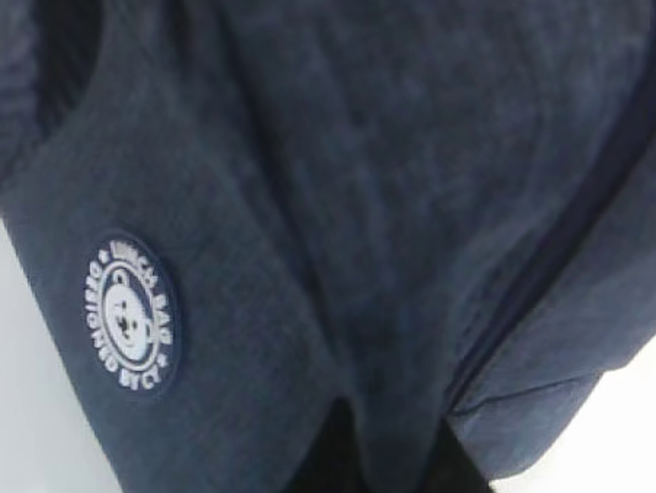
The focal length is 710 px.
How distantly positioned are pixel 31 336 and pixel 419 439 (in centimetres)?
18.4

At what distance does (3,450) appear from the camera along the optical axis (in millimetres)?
231

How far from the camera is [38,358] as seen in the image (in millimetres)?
243

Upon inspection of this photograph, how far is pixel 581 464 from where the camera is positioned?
0.252 m

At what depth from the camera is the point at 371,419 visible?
0.106 m

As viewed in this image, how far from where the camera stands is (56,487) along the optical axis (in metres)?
0.229

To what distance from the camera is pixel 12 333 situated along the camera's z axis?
9.67 inches

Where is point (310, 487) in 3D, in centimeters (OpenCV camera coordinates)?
(-0.2, 3.0, 8.8)

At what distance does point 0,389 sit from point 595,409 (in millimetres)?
206

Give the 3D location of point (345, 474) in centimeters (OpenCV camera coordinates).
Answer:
(0.2, 2.9, 9.1)

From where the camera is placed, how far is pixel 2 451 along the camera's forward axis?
23.1 cm

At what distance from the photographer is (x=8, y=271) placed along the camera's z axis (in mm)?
253

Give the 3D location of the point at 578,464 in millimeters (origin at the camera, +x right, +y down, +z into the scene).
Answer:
(90, 78, 252)

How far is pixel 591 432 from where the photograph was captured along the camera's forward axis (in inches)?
10.14
